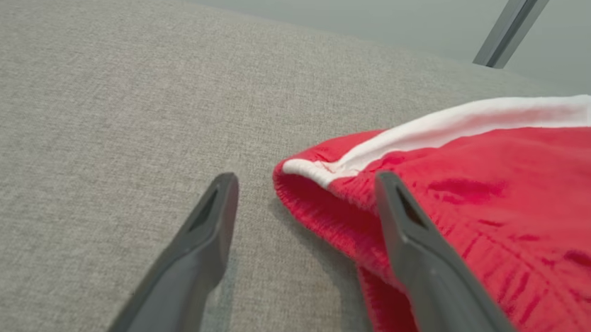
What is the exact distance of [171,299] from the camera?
0.070 metres

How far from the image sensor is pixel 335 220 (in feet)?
0.434

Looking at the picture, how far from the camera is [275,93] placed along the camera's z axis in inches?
8.50

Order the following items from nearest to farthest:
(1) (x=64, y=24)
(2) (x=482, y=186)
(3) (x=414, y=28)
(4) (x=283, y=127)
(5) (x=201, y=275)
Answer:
(5) (x=201, y=275) < (2) (x=482, y=186) < (4) (x=283, y=127) < (1) (x=64, y=24) < (3) (x=414, y=28)

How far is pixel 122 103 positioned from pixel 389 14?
49.2 cm

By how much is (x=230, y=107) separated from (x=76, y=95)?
0.262ft

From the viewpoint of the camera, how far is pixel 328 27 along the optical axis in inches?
22.74

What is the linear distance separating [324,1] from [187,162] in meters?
0.478

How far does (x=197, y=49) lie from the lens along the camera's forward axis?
24.2cm

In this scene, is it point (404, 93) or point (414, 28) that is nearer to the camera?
point (404, 93)

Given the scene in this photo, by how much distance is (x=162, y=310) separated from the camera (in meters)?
0.067

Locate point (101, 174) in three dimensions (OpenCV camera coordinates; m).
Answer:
(-0.083, 0.004, 0.153)

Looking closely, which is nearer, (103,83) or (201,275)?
(201,275)

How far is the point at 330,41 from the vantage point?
29.8 cm

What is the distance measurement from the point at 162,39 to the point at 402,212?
223 millimetres

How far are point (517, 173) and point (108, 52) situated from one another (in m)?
0.244

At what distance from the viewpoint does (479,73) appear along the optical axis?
0.302 metres

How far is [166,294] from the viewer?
0.229ft

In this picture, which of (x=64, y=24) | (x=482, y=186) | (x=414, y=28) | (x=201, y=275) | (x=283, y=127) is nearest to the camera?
(x=201, y=275)

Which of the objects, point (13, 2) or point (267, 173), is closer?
point (267, 173)

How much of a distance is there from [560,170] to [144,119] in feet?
0.696

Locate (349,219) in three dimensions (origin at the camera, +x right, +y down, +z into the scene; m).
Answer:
(0.020, 0.020, 0.128)

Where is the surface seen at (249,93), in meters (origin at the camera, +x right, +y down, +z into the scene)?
(-0.028, -0.044, 0.211)
